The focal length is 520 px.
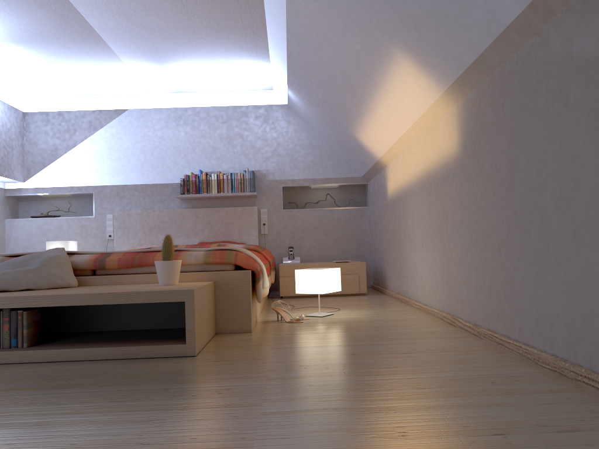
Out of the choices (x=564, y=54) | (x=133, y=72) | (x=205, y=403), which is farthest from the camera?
(x=133, y=72)

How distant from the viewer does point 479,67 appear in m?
2.40

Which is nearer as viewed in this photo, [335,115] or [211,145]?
[335,115]

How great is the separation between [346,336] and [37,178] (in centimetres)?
481

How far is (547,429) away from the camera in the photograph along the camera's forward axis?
1.28 m

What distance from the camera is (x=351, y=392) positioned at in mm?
1680

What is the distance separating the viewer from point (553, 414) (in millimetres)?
1391

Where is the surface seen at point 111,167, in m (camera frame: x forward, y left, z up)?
(6.07, 2.20, 0.67)

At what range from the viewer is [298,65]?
458 cm

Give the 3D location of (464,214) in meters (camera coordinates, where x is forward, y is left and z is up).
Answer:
(2.80, -0.89, 0.05)

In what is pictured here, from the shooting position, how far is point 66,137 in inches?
240

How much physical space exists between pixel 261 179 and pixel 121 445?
16.2ft

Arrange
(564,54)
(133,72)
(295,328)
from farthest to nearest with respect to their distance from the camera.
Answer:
(133,72), (295,328), (564,54)

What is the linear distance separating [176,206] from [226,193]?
2.17ft

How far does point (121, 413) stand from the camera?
1.55 m

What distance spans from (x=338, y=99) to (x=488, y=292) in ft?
8.11

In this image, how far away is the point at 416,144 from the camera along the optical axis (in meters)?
3.79

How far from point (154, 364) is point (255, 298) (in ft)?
3.99

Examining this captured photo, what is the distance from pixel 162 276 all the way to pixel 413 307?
2.02m

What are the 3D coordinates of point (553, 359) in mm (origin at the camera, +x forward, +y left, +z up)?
(1858, -910, -483)

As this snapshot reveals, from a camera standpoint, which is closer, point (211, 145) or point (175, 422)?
point (175, 422)

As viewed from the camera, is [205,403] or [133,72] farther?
[133,72]

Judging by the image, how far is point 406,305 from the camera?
13.5 feet
